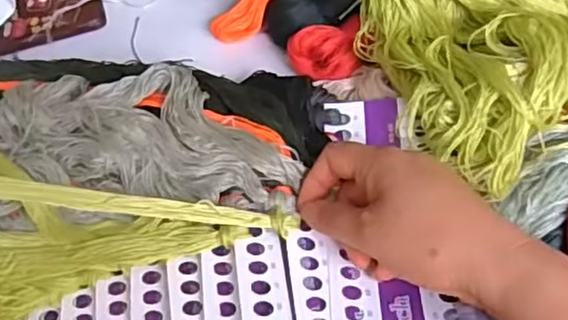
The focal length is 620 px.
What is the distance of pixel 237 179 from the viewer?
0.415m

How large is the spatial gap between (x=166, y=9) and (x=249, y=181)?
0.251 metres

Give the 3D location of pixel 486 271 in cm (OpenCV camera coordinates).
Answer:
(9.9, 5.3, 32.7)

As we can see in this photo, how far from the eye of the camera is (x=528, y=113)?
406 mm

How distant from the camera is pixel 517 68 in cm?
42.0

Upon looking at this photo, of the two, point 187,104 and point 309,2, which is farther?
point 309,2

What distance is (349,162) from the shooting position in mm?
389

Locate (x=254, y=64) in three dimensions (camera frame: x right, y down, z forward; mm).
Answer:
(-28, -86, 551)

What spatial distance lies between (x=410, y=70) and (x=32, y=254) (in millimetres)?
287

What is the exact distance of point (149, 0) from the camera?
1.955ft

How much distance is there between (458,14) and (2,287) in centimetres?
37.2

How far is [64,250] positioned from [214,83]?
6.53 inches

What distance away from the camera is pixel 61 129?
0.423m

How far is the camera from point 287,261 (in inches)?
15.57

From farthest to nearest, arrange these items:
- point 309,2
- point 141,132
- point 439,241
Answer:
1. point 309,2
2. point 141,132
3. point 439,241

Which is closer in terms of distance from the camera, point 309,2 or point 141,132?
point 141,132

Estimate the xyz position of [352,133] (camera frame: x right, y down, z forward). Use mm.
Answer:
(48, -21, 461)

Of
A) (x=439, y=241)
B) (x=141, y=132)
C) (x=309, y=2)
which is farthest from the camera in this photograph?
(x=309, y=2)

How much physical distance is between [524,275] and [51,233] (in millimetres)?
276

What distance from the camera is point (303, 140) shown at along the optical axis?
1.444 feet

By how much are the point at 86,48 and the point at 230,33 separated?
0.436ft

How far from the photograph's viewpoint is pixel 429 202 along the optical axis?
34.2 centimetres
